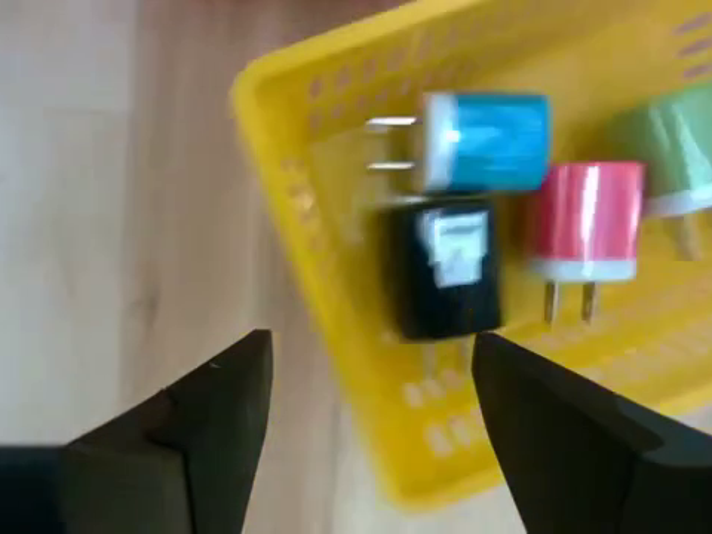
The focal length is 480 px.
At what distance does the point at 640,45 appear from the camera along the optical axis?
16.3cm

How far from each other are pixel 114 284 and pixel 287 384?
0.224 ft

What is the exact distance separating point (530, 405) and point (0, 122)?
17.1cm

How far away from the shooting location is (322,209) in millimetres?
162

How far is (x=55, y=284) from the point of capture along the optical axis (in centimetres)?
15.4

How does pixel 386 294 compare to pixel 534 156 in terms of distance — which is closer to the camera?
pixel 534 156

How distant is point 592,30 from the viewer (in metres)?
0.155

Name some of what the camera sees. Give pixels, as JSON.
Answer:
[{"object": "yellow basket", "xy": [343, 327]}]

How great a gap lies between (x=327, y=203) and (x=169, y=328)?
69mm

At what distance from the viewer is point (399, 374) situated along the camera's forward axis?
0.159 metres

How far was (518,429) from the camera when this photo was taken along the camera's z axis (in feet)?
0.285

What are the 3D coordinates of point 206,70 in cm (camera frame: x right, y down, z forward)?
(-4.8, -6.4, 15.3)

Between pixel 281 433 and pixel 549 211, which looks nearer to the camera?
pixel 549 211

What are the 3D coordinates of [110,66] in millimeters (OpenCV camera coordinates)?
(-79, -64, 149)

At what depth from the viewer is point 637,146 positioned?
0.511 ft

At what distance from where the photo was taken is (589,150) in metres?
0.169

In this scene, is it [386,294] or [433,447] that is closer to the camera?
[433,447]

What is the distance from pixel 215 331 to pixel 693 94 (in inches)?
6.45
